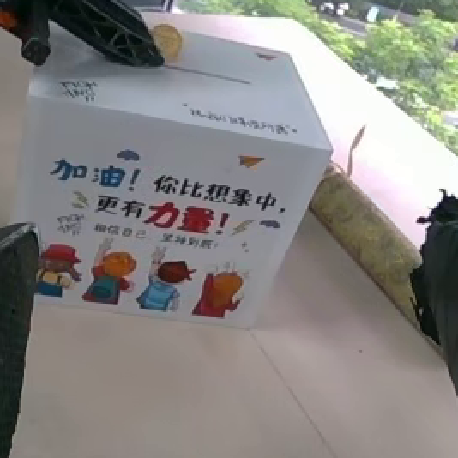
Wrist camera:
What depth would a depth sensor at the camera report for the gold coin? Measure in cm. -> Maybe 41.5cm.
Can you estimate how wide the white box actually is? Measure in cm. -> Just about 16.6cm.
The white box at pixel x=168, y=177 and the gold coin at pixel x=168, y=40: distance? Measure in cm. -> I'd say 9.2cm.
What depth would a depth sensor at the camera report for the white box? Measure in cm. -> Around 38.0cm.
